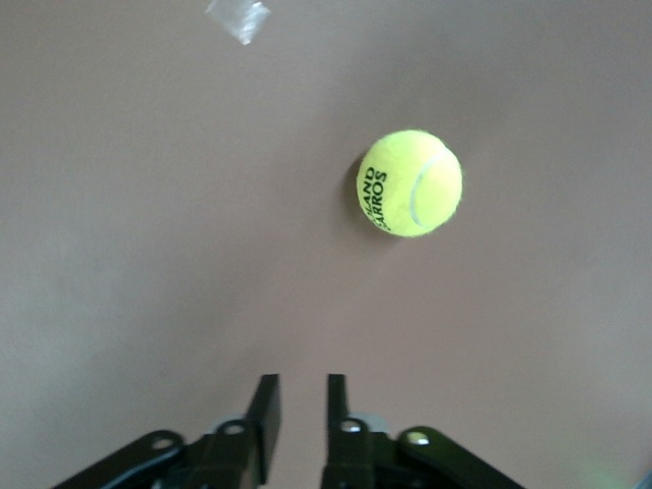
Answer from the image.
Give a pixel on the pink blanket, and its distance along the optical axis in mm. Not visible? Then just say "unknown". unknown
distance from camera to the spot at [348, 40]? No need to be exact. It's roughly 260 millimeters from the lens.
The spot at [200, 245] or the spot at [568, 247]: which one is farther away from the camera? The spot at [568, 247].
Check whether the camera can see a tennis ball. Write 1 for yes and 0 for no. 1
